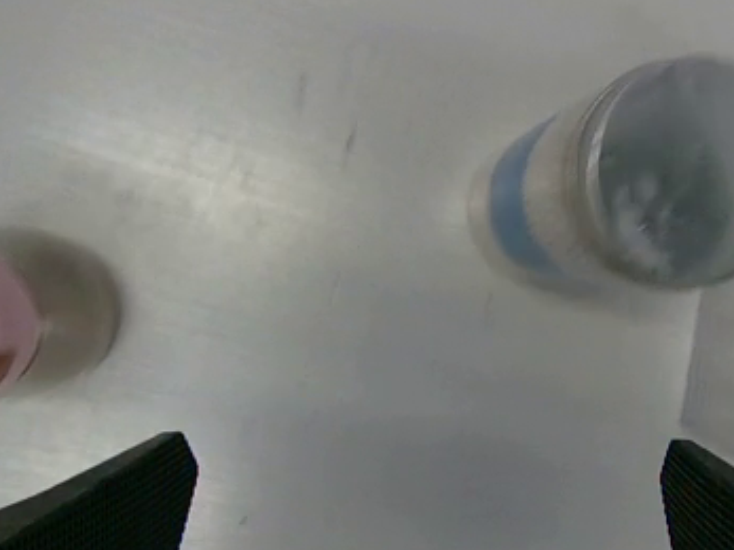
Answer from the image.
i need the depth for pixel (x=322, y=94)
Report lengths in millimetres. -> 337
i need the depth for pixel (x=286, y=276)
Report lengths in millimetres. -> 337
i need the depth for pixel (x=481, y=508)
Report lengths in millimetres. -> 344
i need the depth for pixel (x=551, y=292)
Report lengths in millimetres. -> 344
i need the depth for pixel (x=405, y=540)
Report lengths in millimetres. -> 341
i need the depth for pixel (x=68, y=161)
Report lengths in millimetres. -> 331
